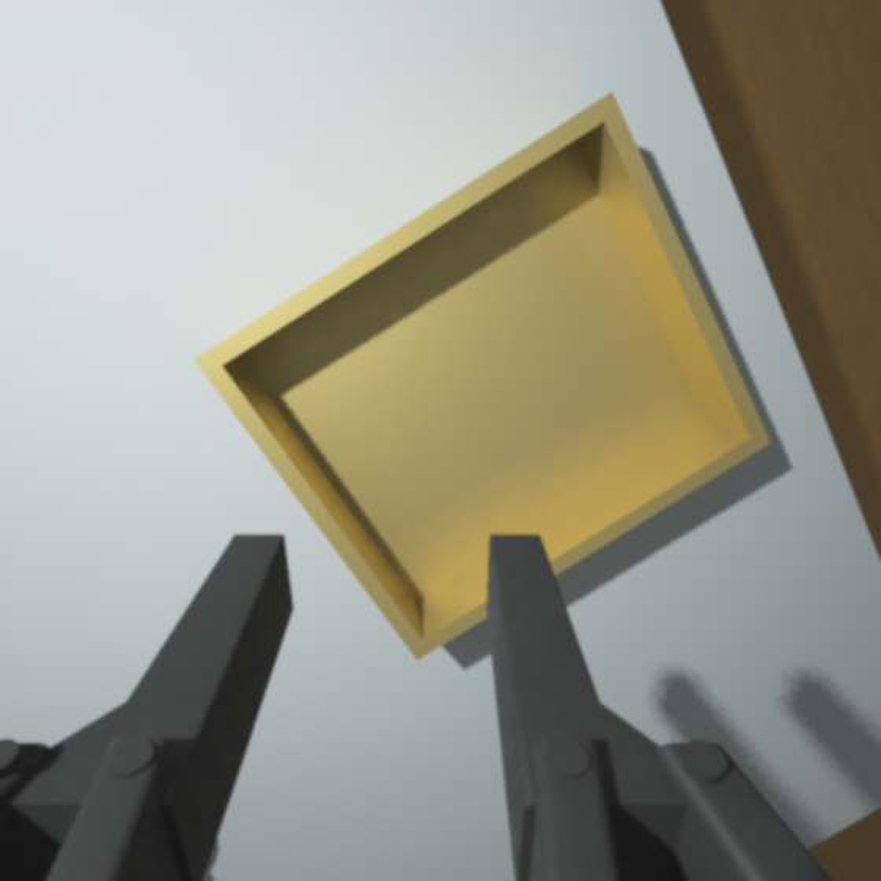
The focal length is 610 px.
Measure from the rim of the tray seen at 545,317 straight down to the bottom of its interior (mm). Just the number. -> 41
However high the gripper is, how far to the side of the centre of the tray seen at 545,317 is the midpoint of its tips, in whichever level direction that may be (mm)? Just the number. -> 65
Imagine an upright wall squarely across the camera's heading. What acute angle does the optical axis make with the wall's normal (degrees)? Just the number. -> 74
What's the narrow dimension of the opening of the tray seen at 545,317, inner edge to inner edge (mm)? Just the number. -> 175
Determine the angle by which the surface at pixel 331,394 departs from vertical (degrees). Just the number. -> 90
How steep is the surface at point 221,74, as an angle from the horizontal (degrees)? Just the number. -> 0
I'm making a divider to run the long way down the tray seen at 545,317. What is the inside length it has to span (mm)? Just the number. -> 205
